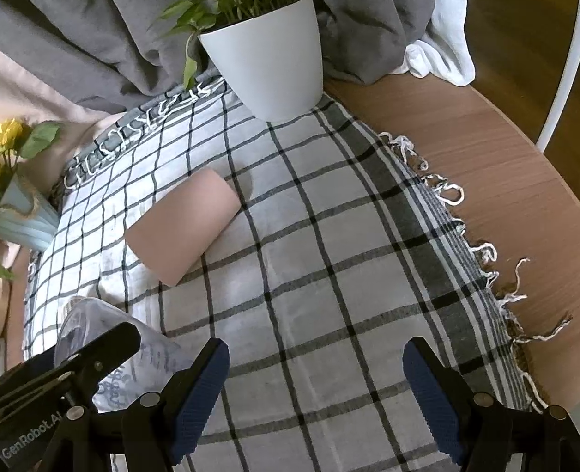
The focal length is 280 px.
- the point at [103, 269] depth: 33.2 centimeters
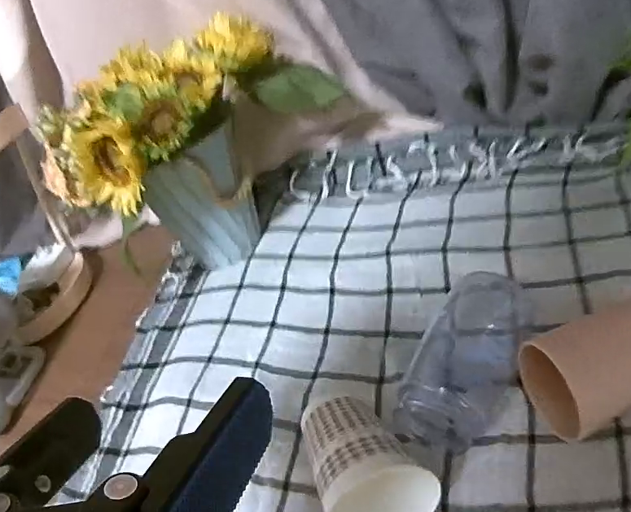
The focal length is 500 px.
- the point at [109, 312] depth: 64.9 centimeters
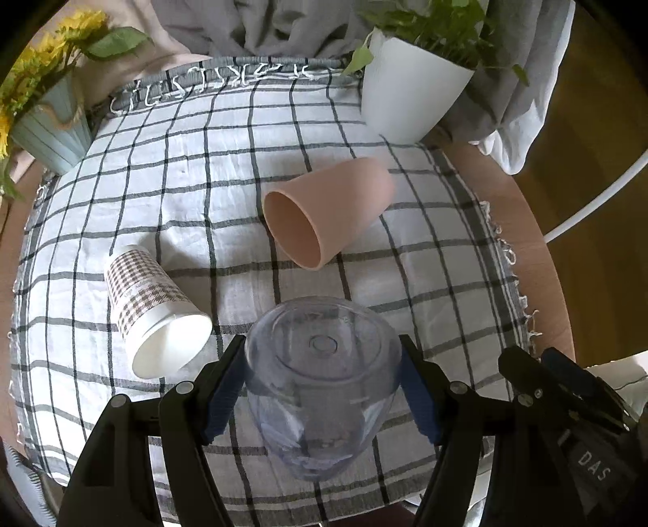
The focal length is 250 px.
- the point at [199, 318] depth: 15.8 centimeters
